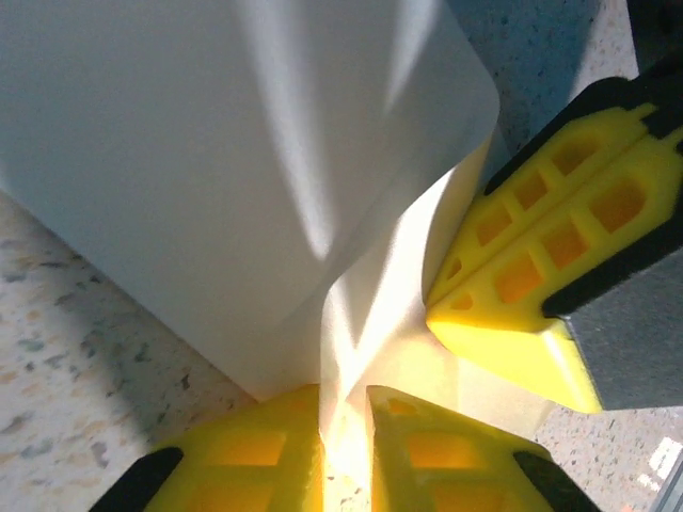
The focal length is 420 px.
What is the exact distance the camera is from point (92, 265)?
0.066 m

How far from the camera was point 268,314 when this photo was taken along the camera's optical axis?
84 millimetres

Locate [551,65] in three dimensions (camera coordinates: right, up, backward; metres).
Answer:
(0.064, 0.058, -0.126)

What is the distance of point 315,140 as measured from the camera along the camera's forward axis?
0.085 metres

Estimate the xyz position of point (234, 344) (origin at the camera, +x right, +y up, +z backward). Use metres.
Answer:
(-0.021, -0.017, -0.081)

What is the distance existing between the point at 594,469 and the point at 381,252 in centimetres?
17.4

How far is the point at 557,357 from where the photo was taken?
0.079 m

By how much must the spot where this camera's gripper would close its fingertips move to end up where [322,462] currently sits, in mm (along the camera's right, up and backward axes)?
(-5, -11, 2)

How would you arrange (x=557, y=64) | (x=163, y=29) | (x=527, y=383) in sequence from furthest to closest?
(x=557, y=64)
(x=527, y=383)
(x=163, y=29)

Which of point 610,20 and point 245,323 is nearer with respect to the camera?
point 245,323

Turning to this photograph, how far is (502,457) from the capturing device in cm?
6.2

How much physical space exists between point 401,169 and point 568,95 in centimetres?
7.5

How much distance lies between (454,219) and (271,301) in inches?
2.15

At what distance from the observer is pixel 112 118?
64 mm

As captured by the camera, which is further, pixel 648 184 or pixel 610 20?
pixel 610 20

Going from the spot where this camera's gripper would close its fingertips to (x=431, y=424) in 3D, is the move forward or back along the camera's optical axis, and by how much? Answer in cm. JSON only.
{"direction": "back", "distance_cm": 2.1}

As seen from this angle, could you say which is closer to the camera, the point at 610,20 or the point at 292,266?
the point at 292,266

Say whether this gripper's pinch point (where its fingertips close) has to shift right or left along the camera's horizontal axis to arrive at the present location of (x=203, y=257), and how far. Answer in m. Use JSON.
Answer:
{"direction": "left", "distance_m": 0.026}

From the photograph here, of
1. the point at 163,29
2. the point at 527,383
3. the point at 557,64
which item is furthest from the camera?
the point at 557,64

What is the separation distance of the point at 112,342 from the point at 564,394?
0.089 m

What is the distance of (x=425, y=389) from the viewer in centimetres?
11.4

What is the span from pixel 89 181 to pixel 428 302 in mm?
79

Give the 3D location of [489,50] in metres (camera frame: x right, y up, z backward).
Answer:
(0.039, 0.055, -0.110)

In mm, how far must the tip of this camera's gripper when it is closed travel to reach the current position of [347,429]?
10

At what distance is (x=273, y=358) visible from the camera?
8.7 cm

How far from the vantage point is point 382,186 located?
0.096 meters
